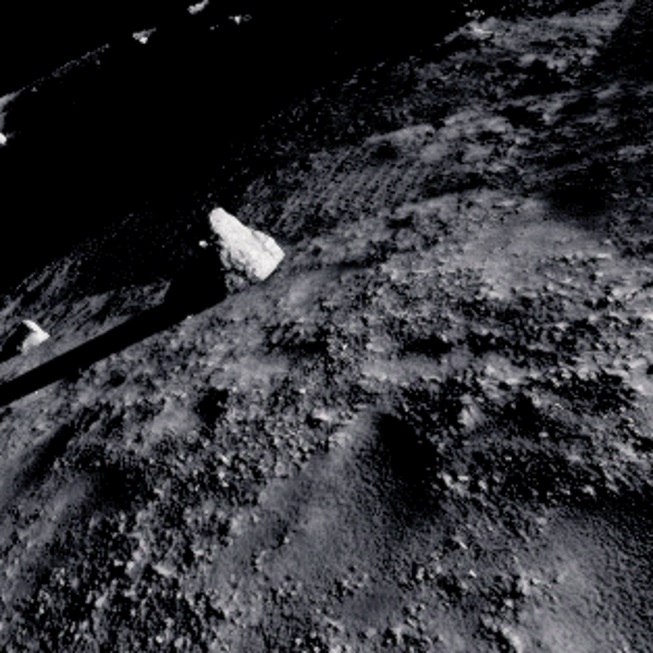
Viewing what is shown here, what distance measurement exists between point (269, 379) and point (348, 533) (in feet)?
8.25

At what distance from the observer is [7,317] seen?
16.9 metres

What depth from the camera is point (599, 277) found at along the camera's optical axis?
535cm

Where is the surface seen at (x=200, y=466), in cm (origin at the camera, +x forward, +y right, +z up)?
(488, -96, -107)

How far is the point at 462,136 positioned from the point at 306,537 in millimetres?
9090

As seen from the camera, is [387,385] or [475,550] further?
[387,385]

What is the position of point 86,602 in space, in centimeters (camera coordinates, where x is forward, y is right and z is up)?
(396, -155, -178)

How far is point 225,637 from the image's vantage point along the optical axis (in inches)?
127

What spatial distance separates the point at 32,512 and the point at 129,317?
18.7ft

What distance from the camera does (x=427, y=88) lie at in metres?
15.0

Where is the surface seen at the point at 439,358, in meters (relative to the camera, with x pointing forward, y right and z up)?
(5.07, 0.82, -0.27)

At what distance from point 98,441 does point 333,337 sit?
8.11ft

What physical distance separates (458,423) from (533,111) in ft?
27.7

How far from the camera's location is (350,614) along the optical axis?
121 inches

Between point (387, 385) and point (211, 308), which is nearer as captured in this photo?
point (387, 385)

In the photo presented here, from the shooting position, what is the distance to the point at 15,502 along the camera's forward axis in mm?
5726

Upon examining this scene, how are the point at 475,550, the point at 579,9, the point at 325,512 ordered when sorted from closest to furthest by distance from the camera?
1. the point at 475,550
2. the point at 325,512
3. the point at 579,9

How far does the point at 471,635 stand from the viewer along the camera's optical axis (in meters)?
2.75

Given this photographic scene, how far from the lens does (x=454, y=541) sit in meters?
3.27

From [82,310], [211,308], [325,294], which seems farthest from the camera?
[82,310]

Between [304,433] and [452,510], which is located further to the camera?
[304,433]

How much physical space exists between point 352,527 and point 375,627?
73 cm

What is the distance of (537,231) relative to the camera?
6.73 meters
